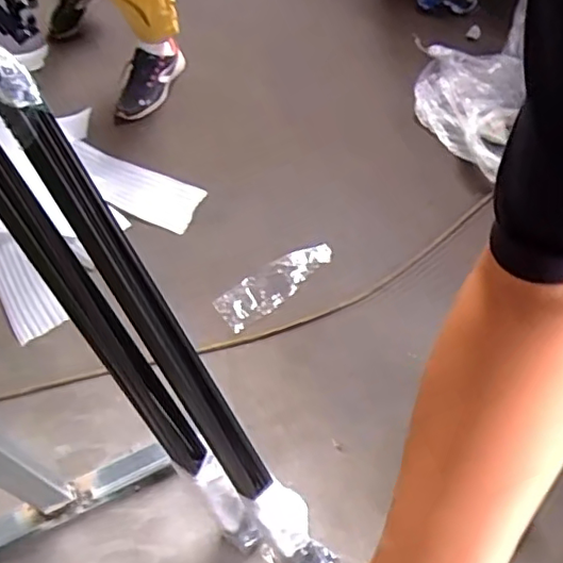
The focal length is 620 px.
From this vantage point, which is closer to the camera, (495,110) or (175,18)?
(495,110)

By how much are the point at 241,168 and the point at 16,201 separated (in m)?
1.122

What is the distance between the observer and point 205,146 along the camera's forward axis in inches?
63.66

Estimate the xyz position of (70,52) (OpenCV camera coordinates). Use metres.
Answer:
(-0.672, -0.729, 1.977)

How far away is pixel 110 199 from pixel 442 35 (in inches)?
39.53

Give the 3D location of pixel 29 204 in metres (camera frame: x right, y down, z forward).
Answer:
(-0.222, -0.067, 0.544)

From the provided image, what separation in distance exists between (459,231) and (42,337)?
2.907 feet

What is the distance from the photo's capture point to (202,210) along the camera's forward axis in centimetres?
144.9

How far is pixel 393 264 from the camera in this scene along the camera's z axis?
4.230ft

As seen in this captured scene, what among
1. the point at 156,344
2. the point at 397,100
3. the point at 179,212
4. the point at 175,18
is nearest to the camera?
the point at 156,344

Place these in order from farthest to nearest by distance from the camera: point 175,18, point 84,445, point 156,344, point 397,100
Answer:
point 397,100 > point 175,18 > point 84,445 > point 156,344

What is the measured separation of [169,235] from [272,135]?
0.505 m

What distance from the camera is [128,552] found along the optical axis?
3.290ft

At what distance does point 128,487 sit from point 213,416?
1.371 feet

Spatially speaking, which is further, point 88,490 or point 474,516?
point 88,490

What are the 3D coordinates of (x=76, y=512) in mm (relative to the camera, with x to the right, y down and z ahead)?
(-343, 385, 1030)

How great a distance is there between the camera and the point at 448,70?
1.573 m

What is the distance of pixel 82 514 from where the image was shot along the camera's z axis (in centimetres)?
103.3

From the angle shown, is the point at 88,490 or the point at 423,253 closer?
the point at 88,490

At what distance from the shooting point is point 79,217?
0.516 m

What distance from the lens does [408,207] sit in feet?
4.553

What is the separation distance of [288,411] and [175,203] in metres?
0.596

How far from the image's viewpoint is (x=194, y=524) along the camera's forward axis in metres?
1.032
